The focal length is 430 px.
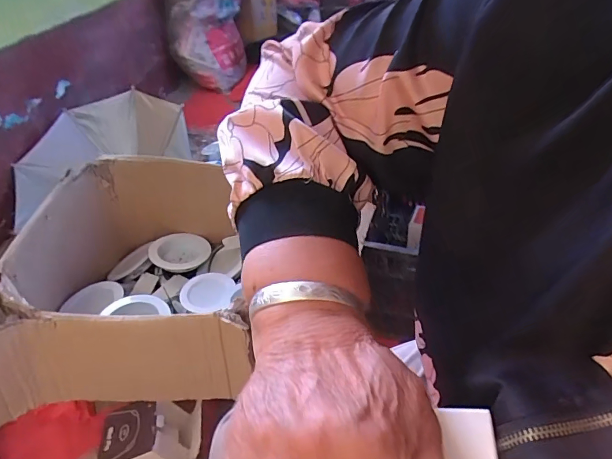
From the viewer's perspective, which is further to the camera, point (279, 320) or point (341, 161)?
point (341, 161)

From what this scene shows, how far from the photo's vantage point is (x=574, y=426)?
0.183m

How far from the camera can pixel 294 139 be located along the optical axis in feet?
0.845

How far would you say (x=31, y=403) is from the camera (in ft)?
2.198

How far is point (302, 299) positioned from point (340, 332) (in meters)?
0.026

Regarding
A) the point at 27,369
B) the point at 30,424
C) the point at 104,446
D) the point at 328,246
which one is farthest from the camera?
the point at 30,424

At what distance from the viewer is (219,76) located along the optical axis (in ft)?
8.375

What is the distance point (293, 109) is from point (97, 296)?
0.789 m

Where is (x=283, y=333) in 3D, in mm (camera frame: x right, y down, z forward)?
(-11, 51, 207)

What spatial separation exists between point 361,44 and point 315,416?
0.212 metres

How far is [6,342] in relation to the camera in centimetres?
61.1

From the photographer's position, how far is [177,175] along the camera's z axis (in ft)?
3.120

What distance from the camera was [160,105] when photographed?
1.448 meters

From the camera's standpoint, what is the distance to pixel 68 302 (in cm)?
90.4

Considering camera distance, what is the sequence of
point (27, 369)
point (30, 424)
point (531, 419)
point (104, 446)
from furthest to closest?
1. point (30, 424)
2. point (104, 446)
3. point (27, 369)
4. point (531, 419)

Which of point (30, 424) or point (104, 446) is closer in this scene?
point (104, 446)

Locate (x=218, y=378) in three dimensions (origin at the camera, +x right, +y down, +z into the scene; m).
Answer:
(-0.131, 0.224, 0.640)

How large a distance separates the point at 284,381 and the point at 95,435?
0.891m

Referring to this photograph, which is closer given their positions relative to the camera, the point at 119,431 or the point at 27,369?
the point at 27,369

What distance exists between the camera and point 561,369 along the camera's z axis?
0.201 meters

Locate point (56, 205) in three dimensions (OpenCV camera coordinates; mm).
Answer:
(-503, -48, 861)

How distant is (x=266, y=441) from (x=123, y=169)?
89.6cm

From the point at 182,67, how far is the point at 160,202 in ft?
5.589
